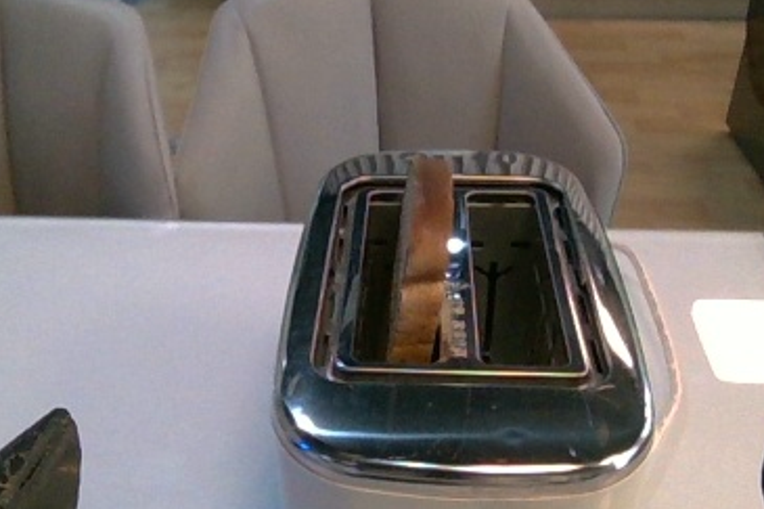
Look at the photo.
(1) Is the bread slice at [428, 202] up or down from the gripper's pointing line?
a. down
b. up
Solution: a
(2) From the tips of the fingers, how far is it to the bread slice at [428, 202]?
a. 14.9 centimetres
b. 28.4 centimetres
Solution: b
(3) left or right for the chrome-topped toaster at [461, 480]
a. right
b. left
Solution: a
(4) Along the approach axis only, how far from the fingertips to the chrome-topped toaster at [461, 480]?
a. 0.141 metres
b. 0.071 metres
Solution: a
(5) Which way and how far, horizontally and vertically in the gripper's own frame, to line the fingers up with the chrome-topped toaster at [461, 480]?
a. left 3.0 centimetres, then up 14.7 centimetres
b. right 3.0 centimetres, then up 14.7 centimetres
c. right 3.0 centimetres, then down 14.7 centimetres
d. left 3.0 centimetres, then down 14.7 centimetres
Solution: c
